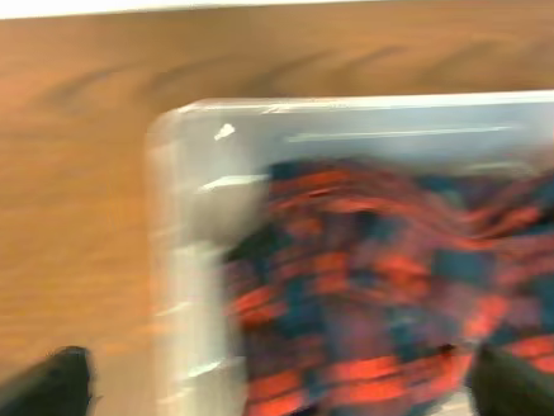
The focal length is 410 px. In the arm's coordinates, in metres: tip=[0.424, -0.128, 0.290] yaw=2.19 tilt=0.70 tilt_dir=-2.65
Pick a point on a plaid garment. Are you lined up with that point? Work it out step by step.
Plaid garment: at (399, 269)
Going straight down, the gripper lands at: (235, 331)
Error right in the image ≈ 0.117 m
Error up in the image ≈ 0.048 m
Image right, in the arm's axes = (cos(yaw), sin(yaw)) = (cos(2.19), sin(2.19)) = (-0.580, 0.814)
Image up, in the arm's axes = (-sin(yaw), cos(yaw)) = (-0.814, -0.580)
Move = error right × image right + error up × image up = 0.117 × (-0.580, 0.814) + 0.048 × (-0.814, -0.580) = (-0.107, 0.067) m
Goal = tip + move = (0.424, -0.128) + (-0.107, 0.067) = (0.317, -0.061) m
Length of the move = √((-0.107)² + 0.067²) = 0.126 m
Lined up (within 0.02 m)? 0.126 ≥ 0.02, so no
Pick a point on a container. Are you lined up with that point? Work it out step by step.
Container: at (455, 132)
Going straight down, the gripper lands at: (235, 331)
Error right in the image ≈ 0.182 m
Error up in the image ≈ 0.169 m
Image right, in the arm's axes = (cos(yaw), sin(yaw)) = (cos(2.19), sin(2.19)) = (-0.580, 0.814)
Image up, in the arm's axes = (-sin(yaw), cos(yaw)) = (-0.814, -0.580)
Move = error right × image right + error up × image up = 0.182 × (-0.580, 0.814) + 0.169 × (-0.814, -0.580) = (-0.243, 0.050) m
Goal = tip + move = (0.424, -0.128) + (-0.243, 0.050) = (0.181, -0.078) m
Length of the move = √((-0.243)² + 0.050²) = 0.248 m
Lined up (within 0.02 m)? 0.248 ≥ 0.02, so no
